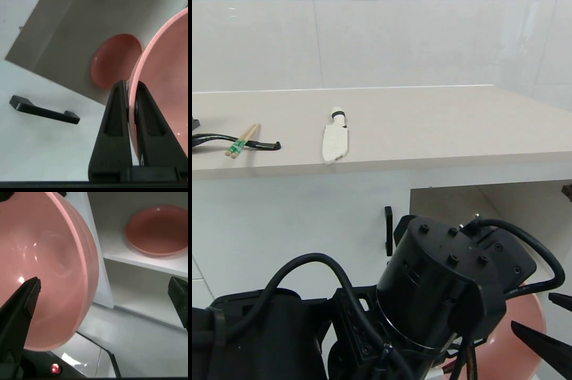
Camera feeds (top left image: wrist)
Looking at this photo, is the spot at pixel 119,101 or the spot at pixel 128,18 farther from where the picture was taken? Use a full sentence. Seen from the camera, of the spot at pixel 119,101 and the spot at pixel 128,18 the further one is the spot at pixel 128,18.
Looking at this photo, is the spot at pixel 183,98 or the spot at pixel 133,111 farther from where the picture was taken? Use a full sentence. Seen from the camera, of the spot at pixel 183,98 and the spot at pixel 133,111 the further one is the spot at pixel 183,98.
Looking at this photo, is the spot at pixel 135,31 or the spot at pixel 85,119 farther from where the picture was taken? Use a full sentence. Seen from the camera, of the spot at pixel 135,31 and the spot at pixel 85,119 the further one is the spot at pixel 135,31.
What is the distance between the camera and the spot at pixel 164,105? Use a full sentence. The spot at pixel 164,105 is at a depth of 16 cm.
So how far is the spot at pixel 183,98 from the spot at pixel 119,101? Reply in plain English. Straight-line distance, the spot at pixel 183,98 to the spot at pixel 119,101: 10 cm.
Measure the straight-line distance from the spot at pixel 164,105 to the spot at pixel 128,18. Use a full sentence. The direct distance between the spot at pixel 164,105 and the spot at pixel 128,18 works out to 47 cm.
